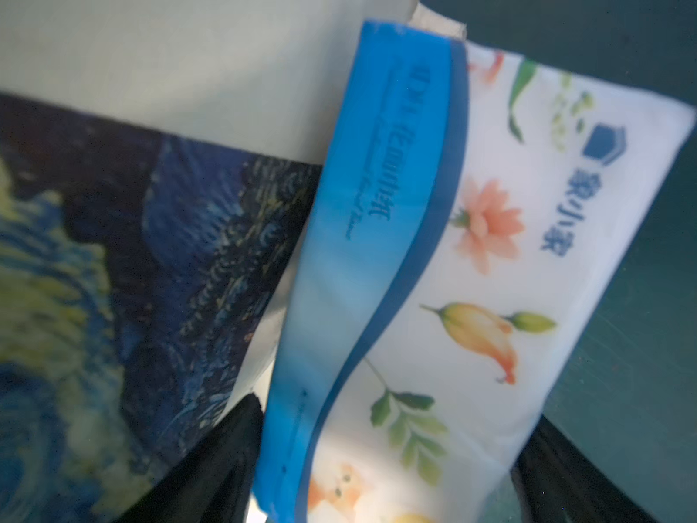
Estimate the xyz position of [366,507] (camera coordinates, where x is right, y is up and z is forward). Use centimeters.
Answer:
(0.5, -6.3, 8.2)

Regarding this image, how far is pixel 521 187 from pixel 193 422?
11.2cm

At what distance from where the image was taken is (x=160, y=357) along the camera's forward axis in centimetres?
7.9

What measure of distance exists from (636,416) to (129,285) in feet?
0.661

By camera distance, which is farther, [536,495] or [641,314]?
[641,314]

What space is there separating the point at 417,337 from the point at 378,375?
1.4cm

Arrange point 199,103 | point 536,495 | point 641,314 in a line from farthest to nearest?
point 641,314 > point 536,495 > point 199,103

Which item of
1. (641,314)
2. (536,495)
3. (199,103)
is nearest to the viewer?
(199,103)

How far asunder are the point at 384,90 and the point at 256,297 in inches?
2.62

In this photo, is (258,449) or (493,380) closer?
(493,380)

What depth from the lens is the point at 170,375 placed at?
0.273ft

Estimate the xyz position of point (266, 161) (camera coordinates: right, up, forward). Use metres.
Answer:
(-0.019, 0.022, 0.071)

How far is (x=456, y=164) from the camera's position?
0.191 ft

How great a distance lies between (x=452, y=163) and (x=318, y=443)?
0.077m

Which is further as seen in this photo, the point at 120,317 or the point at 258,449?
the point at 258,449

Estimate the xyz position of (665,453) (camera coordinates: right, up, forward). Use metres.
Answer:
(0.149, -0.084, 0.127)

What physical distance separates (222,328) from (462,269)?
0.227ft

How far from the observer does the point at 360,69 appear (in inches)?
2.39

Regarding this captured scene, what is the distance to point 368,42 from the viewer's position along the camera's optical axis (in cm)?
5.9

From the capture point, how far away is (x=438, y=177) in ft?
0.195

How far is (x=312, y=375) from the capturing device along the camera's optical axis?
0.264 ft

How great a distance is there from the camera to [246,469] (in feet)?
0.283

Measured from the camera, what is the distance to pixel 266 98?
6.3 centimetres
